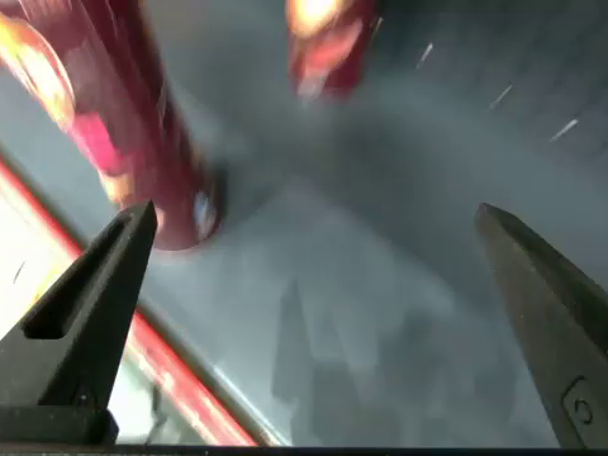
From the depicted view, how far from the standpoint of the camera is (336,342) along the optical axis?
250 mm

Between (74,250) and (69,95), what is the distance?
0.162 metres

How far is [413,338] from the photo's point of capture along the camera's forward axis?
252 mm

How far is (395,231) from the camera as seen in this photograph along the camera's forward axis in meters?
0.287

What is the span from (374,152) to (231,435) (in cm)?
21.7

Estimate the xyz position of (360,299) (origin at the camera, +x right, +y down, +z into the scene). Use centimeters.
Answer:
(3.5, 4.5, 26.3)

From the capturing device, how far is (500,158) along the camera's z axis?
31.5 cm

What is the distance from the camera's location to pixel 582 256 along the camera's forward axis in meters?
0.281

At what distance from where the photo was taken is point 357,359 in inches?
9.68

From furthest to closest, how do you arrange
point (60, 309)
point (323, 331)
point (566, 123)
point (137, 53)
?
point (566, 123), point (323, 331), point (137, 53), point (60, 309)

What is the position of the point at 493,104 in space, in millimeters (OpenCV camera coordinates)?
(151, -99, 336)

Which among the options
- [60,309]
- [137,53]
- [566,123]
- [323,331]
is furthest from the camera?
[566,123]

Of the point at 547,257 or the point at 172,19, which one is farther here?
the point at 172,19

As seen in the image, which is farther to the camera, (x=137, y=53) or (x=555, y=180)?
(x=555, y=180)

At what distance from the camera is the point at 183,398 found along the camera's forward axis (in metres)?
0.241

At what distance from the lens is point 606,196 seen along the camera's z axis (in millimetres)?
297

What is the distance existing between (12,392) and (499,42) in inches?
13.55

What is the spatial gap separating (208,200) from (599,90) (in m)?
0.272

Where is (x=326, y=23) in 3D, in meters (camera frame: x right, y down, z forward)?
(0.015, -0.140, 0.283)

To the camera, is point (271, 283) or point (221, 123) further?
point (221, 123)

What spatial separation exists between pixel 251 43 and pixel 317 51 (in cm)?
10.7

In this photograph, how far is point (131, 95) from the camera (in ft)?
0.531

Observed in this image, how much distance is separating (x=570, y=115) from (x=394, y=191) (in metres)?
0.141
